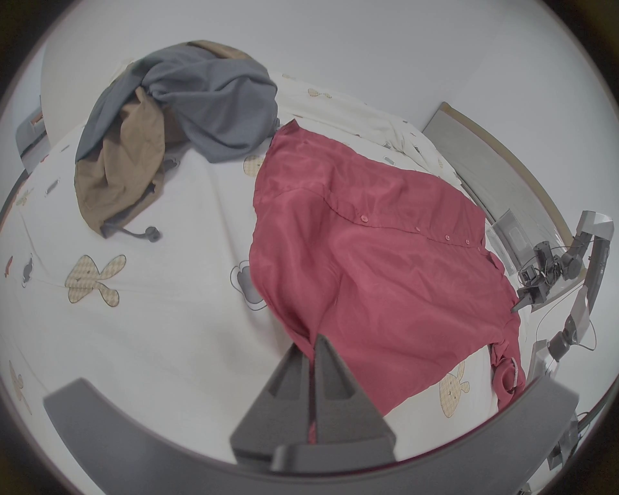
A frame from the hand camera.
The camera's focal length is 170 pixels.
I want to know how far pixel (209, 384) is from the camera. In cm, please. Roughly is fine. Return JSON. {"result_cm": 8}
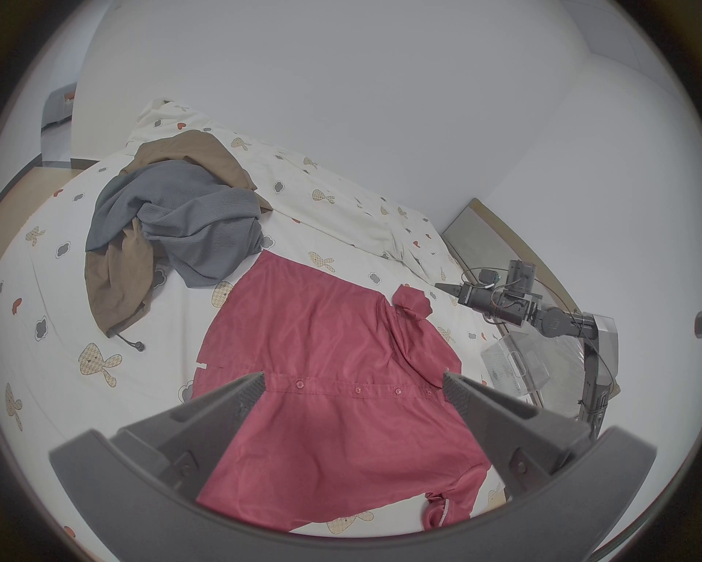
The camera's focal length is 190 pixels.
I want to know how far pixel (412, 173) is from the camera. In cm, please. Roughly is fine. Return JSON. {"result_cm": 101}
